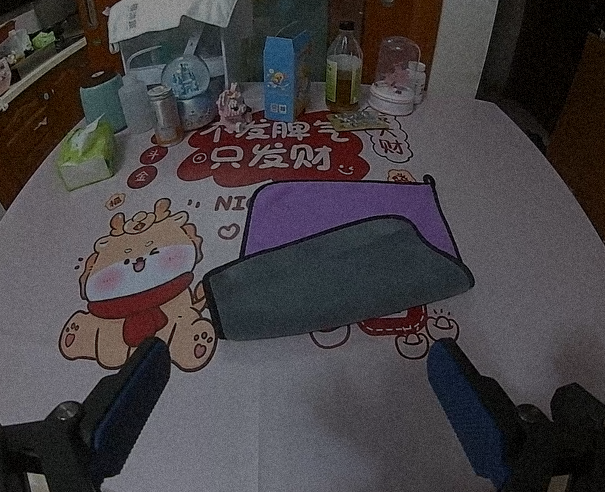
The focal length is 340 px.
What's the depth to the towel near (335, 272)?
Approx. 39.9 centimeters
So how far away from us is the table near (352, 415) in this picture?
Approx. 29.9 centimeters
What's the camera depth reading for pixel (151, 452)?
Approx. 26.2 centimeters
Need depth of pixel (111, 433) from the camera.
Approx. 6.7 centimeters
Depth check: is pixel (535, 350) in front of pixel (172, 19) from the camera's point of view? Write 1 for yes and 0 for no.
1
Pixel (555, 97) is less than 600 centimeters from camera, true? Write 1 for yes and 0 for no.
1
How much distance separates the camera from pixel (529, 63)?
Approx. 242.6 centimeters
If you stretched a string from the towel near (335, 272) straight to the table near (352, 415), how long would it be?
Approx. 16.7 centimeters
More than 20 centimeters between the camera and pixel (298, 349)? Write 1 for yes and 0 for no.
1
